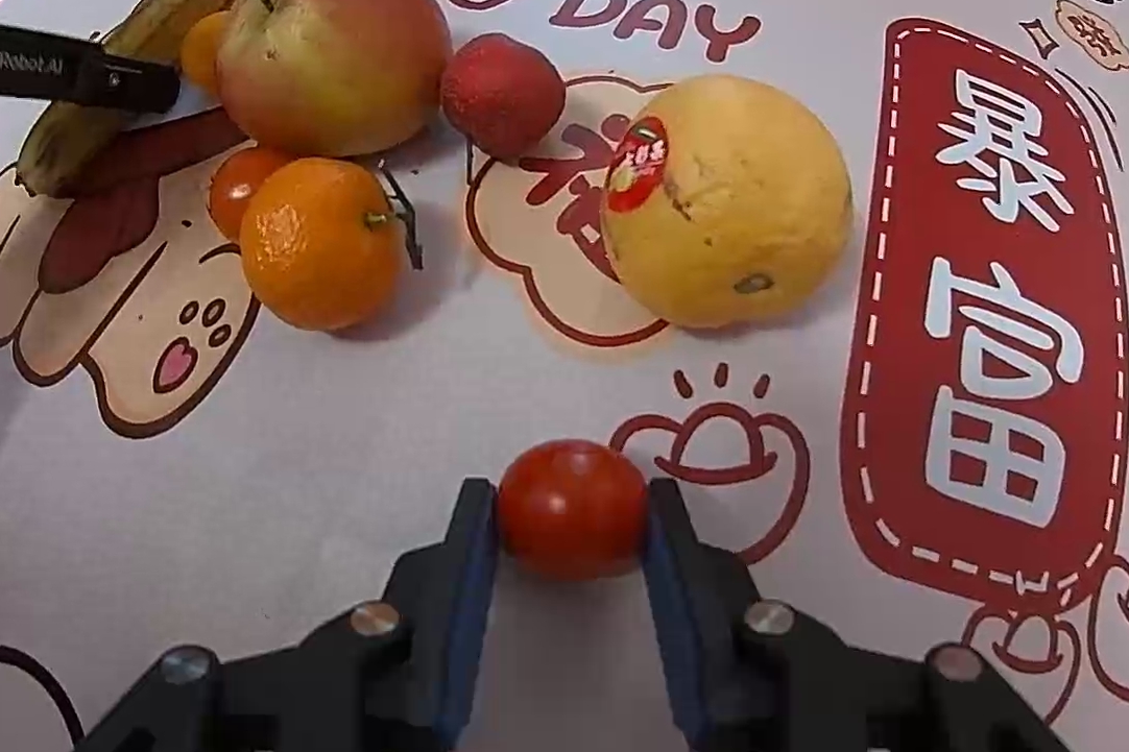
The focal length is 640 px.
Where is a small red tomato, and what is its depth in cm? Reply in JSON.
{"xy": [574, 507], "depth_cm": 10.6}
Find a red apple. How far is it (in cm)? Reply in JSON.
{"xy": [331, 46], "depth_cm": 13.5}
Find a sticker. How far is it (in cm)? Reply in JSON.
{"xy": [639, 166], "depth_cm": 11.9}
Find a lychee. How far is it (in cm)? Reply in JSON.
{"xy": [500, 97], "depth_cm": 15.3}
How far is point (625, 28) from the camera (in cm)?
20.2
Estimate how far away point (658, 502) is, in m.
0.109
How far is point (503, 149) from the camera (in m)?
0.166
